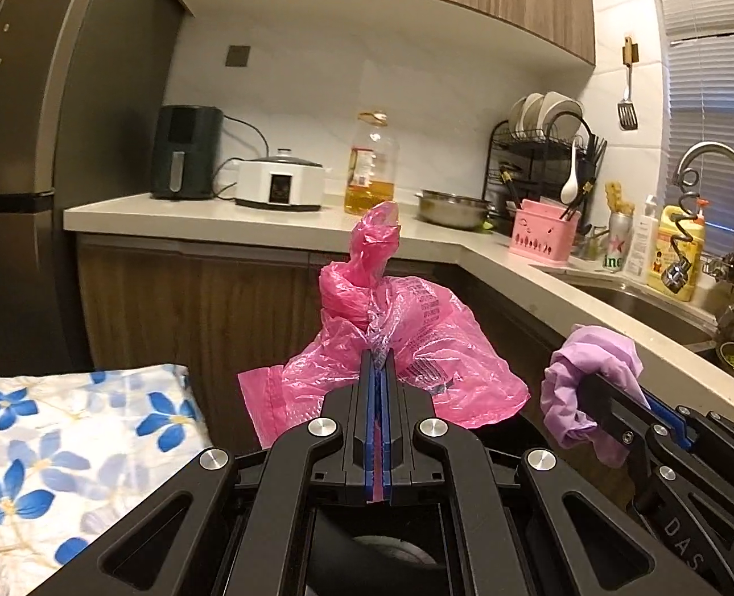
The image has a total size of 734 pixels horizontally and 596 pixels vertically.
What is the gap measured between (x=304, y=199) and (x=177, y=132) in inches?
18.32

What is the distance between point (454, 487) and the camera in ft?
0.21

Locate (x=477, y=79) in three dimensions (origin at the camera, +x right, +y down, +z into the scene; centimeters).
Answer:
(44.6, -88.1, 115.0)

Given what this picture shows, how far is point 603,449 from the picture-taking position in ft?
0.39

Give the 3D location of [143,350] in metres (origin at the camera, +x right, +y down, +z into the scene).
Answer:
(-0.569, 0.141, 0.746)

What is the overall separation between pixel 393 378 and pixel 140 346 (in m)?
0.87

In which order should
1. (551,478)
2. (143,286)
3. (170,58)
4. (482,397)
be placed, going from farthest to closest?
(170,58) → (143,286) → (482,397) → (551,478)

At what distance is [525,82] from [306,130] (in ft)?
3.15

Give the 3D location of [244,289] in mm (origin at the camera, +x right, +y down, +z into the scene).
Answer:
(-272, -17, 740)

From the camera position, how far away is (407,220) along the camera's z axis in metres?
1.09

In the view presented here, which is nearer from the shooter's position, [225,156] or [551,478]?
[551,478]

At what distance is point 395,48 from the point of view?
1068 millimetres

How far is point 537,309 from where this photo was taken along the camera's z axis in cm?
47.5

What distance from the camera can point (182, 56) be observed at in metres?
0.94

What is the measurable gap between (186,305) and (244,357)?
0.614 feet

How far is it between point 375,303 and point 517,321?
503mm

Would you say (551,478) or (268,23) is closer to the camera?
(551,478)

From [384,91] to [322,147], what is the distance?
320 millimetres

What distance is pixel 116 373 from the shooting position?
1.245 ft

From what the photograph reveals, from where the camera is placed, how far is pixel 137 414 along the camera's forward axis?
12.73 inches

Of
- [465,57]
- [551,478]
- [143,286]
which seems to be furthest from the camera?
[465,57]

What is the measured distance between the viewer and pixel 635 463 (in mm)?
82

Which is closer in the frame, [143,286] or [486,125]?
[143,286]
